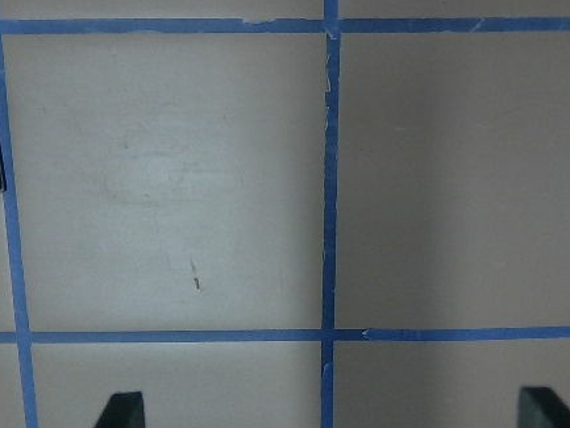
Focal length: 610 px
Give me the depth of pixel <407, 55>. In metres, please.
approximately 0.435 metres

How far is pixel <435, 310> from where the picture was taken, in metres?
approximately 0.489 metres

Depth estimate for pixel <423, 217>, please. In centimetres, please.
approximately 46.8 centimetres

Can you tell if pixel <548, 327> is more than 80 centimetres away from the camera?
nope

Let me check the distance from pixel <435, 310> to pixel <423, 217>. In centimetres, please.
approximately 7.7 centimetres

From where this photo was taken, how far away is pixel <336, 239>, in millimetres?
approximately 471 millimetres

